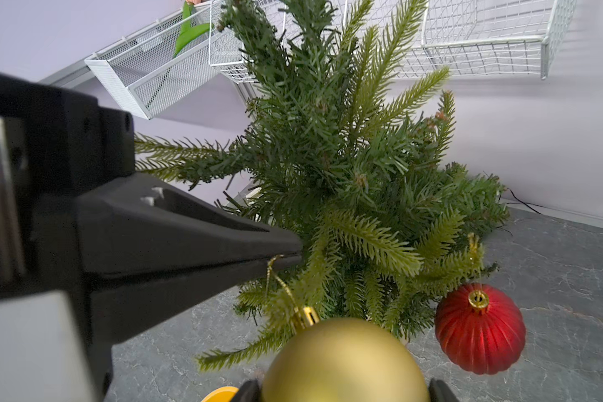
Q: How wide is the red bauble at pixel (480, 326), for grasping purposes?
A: 5.3 cm
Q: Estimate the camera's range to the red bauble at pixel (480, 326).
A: 17.2 cm
